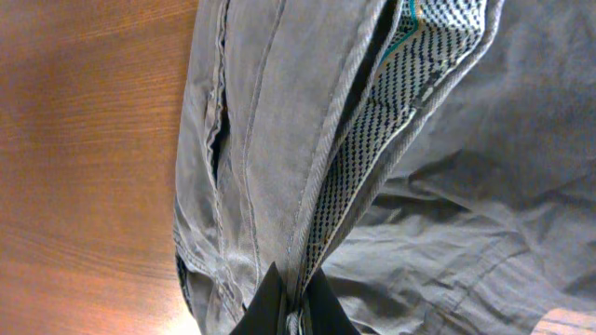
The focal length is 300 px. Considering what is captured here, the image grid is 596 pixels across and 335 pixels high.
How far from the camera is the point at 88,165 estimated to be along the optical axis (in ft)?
1.16

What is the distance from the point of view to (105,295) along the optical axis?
0.40 metres

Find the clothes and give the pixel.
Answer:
(279, 140)

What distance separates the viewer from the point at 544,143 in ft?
0.62

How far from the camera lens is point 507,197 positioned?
0.653ft

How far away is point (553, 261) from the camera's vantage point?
196mm

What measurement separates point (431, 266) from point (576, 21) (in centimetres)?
17.8

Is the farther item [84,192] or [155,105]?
[84,192]

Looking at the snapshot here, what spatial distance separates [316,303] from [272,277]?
0.02m

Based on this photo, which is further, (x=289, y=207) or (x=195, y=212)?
(x=195, y=212)

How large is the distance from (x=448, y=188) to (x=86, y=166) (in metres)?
0.39

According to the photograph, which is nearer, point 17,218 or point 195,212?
point 195,212

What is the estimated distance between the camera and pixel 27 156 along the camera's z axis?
1.293ft

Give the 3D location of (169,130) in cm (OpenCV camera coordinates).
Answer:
(-12.9, -3.7, 29.8)

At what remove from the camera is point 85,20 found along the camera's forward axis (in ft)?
1.01

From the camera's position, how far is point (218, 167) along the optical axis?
0.26 metres

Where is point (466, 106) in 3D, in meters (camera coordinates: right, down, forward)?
(0.109, -0.040, 0.197)

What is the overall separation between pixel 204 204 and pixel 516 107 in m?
0.25
